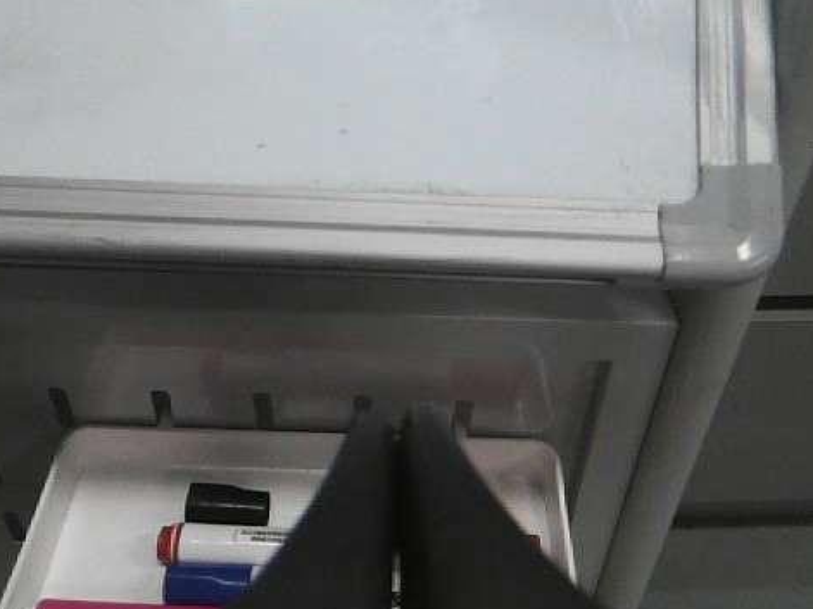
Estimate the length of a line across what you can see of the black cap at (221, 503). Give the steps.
Actual size ≈ 3.3 cm
Edges: (185, 502), (270, 506)
Size in pixels = √((270 − 185)² + (506 − 502)²) = 85 px
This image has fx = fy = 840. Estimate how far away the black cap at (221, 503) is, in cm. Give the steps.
Distance = focal length × actual size ÷ size in pixels = 840 × 3.3 ÷ 85 = 32.6 cm
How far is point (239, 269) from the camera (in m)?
0.231
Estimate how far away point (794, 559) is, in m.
1.095
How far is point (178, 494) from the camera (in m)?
0.347
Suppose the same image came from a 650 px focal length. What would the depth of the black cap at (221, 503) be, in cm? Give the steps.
Distance = focal length × actual size ÷ size in pixels = 650 × 3.3 ÷ 85 = 25.2 cm
